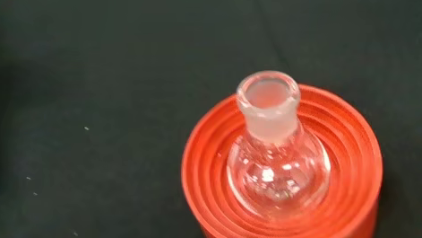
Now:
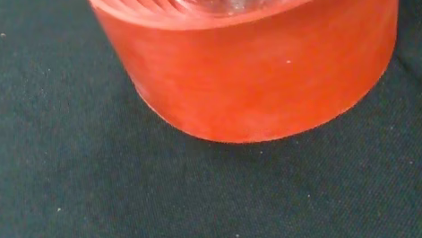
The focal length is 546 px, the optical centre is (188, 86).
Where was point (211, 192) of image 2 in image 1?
out of view
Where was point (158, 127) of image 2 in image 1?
out of view
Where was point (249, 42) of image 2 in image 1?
out of view
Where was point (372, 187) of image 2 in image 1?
out of view
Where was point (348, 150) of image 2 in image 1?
out of view
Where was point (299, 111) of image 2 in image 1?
out of view
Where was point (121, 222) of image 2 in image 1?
out of view
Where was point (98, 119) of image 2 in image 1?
out of view
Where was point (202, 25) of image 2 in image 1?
out of view
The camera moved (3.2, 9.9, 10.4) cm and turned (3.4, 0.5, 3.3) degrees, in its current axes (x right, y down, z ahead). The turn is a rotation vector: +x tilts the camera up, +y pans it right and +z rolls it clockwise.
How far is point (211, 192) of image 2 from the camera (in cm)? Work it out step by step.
In image 1: out of view, so can't triangulate
Estimated depth ≈ 15.8 cm
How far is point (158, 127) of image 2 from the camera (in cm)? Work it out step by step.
In image 1: out of view, so can't triangulate
Estimated depth ≈ 17.8 cm
